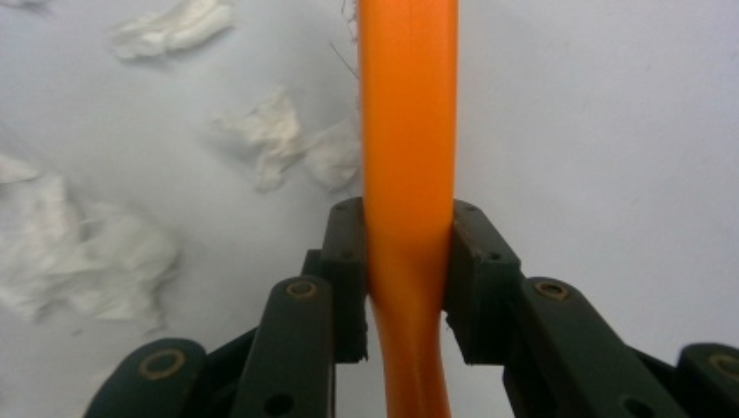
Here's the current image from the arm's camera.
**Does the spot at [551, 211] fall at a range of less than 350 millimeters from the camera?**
yes

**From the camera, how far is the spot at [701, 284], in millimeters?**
178 millimeters

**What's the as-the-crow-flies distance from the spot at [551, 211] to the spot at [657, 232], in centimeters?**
5.3 centimeters

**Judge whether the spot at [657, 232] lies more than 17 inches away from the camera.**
no

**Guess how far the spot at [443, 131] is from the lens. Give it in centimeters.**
8.4 centimeters

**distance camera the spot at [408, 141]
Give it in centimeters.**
8.4 centimeters

